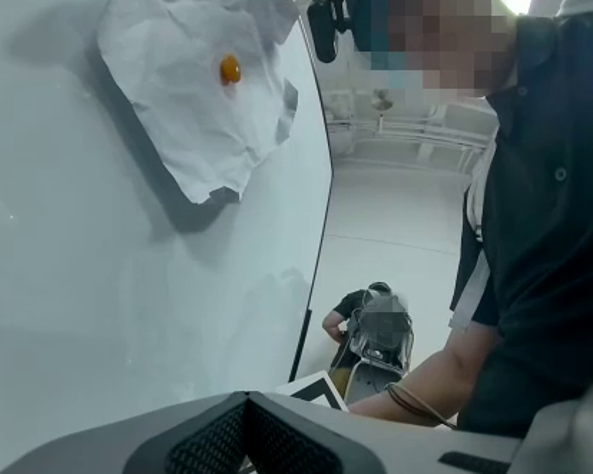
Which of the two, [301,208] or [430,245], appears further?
[430,245]

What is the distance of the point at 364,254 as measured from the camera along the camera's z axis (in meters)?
2.292

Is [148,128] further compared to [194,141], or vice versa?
[194,141]

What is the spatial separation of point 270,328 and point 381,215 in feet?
7.652

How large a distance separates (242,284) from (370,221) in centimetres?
236.2

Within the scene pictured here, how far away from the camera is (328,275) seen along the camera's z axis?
2248 mm

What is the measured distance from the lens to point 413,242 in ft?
7.431

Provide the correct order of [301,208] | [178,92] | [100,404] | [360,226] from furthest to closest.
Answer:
[360,226] → [301,208] → [178,92] → [100,404]

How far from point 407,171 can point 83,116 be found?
9.970 ft

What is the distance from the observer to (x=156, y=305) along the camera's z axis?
0.434 feet

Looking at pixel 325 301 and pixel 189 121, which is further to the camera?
pixel 325 301

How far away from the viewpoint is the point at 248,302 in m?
0.286

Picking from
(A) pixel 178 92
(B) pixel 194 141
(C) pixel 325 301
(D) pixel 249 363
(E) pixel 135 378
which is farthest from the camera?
(C) pixel 325 301

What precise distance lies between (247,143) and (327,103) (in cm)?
220.4

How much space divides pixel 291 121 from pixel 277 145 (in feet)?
0.171

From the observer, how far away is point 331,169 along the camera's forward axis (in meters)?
0.943

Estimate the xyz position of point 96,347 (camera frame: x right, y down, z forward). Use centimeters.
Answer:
(-11.8, 6.2, 8.2)

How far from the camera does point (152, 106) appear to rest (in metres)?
0.113

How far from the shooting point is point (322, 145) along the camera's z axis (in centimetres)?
71.3

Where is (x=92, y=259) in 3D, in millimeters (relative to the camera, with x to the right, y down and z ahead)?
(-111, 7, 86)

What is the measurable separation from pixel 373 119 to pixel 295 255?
2178 mm

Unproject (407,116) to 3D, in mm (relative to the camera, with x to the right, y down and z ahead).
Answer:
(1119, -1205, 2074)

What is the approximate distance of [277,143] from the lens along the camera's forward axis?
0.313m
